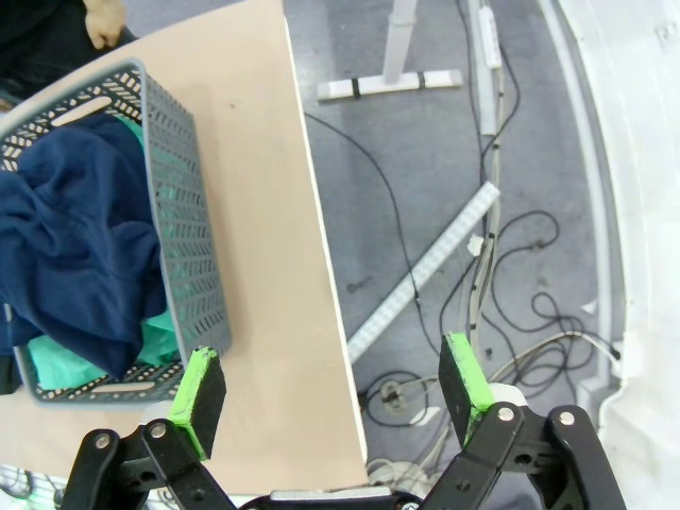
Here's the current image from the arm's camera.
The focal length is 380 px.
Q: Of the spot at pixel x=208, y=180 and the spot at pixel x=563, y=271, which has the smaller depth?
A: The spot at pixel x=208, y=180
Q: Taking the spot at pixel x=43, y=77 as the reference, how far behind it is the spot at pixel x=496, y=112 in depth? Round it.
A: Roughly 0.7 metres
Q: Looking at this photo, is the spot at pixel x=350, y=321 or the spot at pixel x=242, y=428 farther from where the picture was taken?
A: The spot at pixel x=350, y=321
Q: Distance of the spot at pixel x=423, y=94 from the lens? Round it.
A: Roughly 1.2 metres
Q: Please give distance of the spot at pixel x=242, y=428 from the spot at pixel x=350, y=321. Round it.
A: Roughly 0.9 metres
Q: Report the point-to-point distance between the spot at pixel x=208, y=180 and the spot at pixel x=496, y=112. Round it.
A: Roughly 1.2 metres
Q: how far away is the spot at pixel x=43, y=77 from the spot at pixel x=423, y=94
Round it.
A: Roughly 1.2 metres
